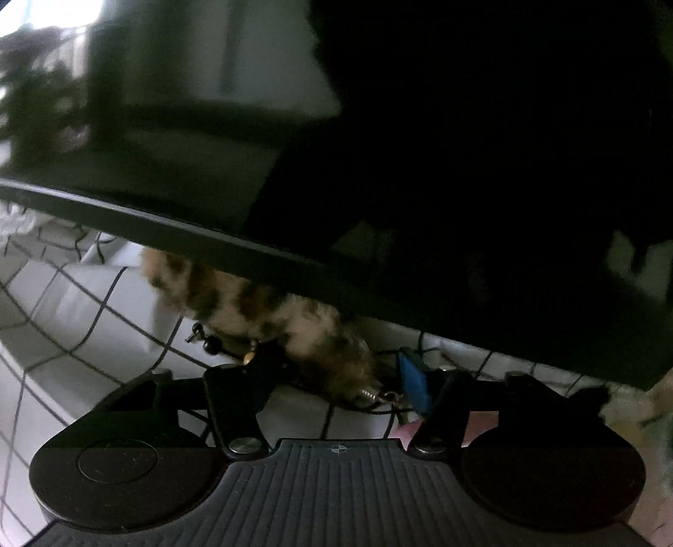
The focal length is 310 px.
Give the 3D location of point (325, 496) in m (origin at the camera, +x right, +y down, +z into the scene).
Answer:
(-0.002, 0.039, 0.047)

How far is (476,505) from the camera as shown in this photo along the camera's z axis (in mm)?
42

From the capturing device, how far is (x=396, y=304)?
101 millimetres

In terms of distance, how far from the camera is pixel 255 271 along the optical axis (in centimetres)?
10.4

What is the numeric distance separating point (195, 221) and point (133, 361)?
96 millimetres

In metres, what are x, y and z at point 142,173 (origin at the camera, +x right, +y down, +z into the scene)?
(-0.067, -0.037, 0.089)

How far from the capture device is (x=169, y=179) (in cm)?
8.9

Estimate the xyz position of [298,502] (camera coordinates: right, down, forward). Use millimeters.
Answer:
(-7, 39, 45)

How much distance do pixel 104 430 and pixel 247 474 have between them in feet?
0.123

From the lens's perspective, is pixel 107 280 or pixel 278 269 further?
pixel 107 280

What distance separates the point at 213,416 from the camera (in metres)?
0.069

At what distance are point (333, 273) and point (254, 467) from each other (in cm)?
6.2

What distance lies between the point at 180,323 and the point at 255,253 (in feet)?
0.296

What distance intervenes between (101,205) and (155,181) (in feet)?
0.131

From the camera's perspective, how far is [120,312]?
6.08 inches

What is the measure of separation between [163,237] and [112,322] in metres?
0.094

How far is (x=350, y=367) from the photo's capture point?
5.20 inches

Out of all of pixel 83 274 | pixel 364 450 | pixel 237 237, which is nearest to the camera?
pixel 364 450

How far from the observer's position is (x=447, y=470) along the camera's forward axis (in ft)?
0.172

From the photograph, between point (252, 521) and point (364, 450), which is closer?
point (252, 521)

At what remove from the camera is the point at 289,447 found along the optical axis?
0.061m

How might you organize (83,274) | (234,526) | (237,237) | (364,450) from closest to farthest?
(234,526)
(364,450)
(237,237)
(83,274)

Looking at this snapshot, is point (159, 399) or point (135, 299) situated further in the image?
point (135, 299)
